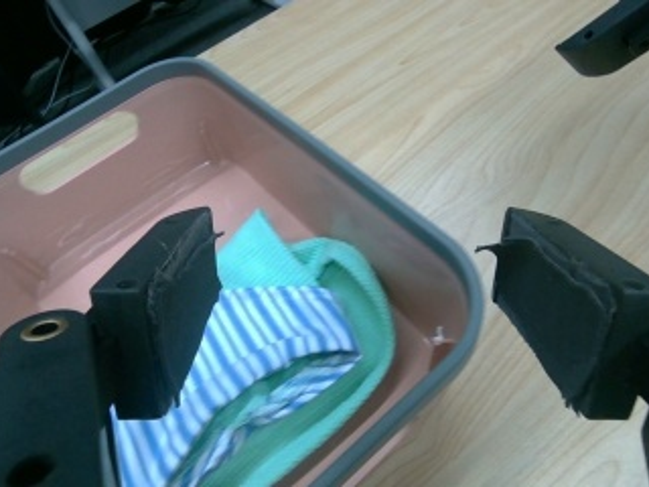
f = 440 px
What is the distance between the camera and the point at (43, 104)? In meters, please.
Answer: About 1.650 m
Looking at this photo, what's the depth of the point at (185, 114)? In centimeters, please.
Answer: About 32.1 cm
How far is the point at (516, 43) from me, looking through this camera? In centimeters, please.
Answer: About 38.3 cm
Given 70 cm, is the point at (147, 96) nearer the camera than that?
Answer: Yes
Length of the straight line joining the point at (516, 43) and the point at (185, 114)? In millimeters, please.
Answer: About 288 mm
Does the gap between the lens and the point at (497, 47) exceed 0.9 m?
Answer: No
